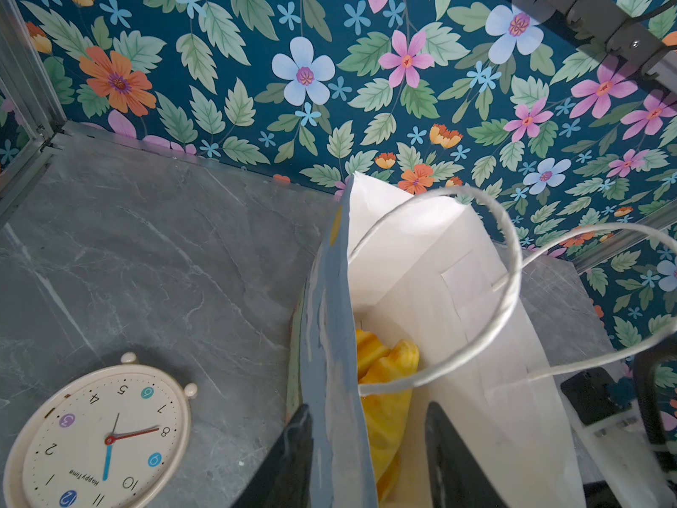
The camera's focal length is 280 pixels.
the bag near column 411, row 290 left-right relation to gripper: right
jaw tips to the clock forward along the gripper's pointing direction (millimetres): 98
forward distance from the fingertips along the gripper's axis to the bag (millimetres): 204
the clock lateral offset from jaws (millimetres): left 241
